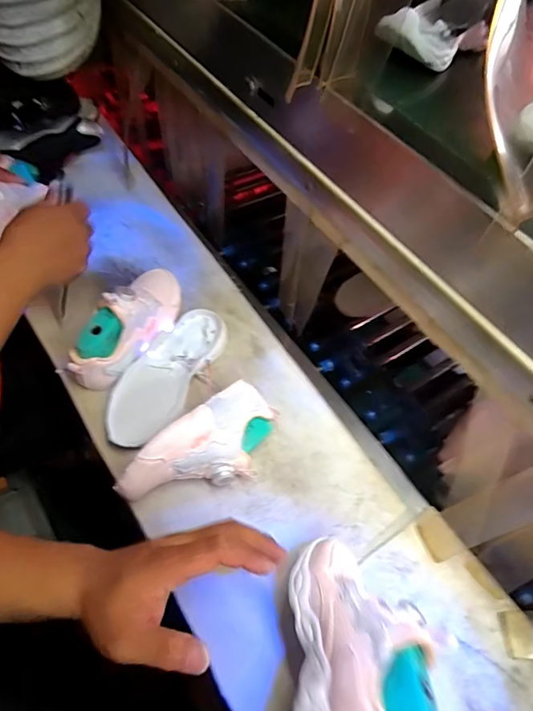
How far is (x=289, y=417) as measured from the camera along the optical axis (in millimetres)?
590

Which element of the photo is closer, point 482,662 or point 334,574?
point 334,574

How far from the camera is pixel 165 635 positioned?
1.065 ft

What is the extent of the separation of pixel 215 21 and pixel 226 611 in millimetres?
841

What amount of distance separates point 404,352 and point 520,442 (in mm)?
343

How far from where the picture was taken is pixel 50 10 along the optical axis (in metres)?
0.650

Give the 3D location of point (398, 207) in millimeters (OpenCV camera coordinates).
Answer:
(190, -213, 662)

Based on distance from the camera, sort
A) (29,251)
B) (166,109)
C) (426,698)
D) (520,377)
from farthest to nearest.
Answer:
1. (166,109)
2. (29,251)
3. (520,377)
4. (426,698)

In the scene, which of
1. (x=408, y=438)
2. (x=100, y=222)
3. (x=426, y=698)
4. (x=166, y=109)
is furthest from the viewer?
(x=166, y=109)

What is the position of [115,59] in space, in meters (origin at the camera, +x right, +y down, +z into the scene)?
(-0.297, -0.580, 0.902)

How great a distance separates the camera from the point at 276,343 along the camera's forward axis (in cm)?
66.3

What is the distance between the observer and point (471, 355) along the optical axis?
1.398ft

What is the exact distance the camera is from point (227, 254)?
807 millimetres

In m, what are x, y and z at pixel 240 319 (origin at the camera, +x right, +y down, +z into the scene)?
(-0.038, -0.052, 0.671)

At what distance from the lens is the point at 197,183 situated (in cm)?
84.3

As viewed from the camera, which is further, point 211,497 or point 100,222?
point 100,222

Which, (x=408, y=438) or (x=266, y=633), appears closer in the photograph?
(x=266, y=633)

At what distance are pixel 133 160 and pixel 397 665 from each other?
880 mm

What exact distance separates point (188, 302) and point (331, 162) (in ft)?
0.909

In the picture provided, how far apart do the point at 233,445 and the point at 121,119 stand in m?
0.781

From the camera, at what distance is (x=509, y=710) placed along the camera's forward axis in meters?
0.440

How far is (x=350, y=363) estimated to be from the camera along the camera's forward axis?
2.342ft

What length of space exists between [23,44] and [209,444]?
0.664 meters
